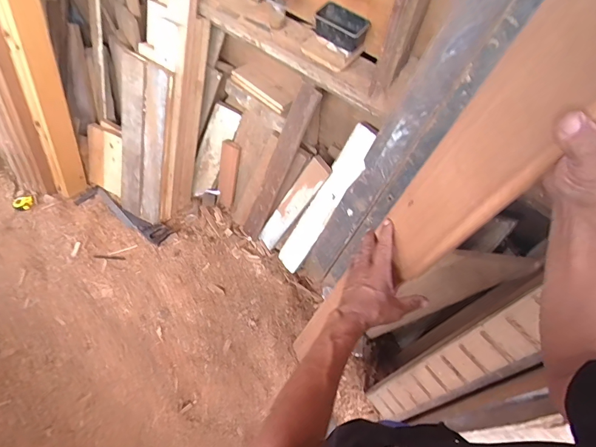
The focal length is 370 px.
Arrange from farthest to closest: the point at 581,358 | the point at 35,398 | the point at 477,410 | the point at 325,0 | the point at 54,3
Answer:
1. the point at 54,3
2. the point at 35,398
3. the point at 325,0
4. the point at 477,410
5. the point at 581,358

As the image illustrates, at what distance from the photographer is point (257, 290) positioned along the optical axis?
59.49 inches

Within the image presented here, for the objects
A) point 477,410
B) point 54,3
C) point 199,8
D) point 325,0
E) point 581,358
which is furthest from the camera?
point 54,3

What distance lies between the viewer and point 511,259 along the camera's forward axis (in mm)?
927

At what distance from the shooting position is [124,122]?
1.407 meters

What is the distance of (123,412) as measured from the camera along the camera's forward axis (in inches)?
51.12

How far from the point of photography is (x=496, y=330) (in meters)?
0.776

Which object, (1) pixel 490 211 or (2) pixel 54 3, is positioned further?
(2) pixel 54 3

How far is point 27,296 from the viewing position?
4.691 feet

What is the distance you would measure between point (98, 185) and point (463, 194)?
1.692 metres

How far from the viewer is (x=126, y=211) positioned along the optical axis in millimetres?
1623

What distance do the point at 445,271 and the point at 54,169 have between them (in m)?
1.568

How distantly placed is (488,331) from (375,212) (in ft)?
1.557

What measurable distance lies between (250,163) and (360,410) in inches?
40.77

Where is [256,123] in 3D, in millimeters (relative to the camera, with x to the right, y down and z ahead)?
(-159, -382, 1405)

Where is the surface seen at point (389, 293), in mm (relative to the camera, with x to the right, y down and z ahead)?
(142, 108, 566)

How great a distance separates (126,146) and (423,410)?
55.68 inches

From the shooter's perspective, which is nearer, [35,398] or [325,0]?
[325,0]

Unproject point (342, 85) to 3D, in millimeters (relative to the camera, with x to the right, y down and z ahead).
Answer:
(126, -390, 1039)

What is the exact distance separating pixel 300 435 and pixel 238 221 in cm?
127.6

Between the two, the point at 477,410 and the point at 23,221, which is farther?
the point at 23,221

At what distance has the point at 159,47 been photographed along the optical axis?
123.4 cm

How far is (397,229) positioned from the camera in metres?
0.575
